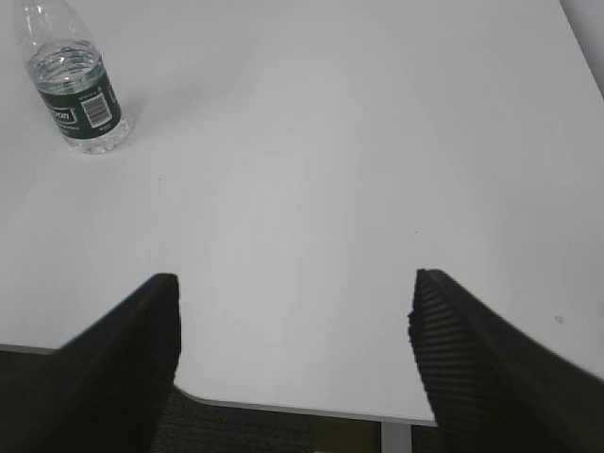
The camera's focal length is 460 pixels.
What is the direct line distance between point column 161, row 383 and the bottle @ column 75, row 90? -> 341 millimetres
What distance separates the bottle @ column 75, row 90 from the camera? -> 377 millimetres
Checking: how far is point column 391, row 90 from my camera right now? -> 512 millimetres
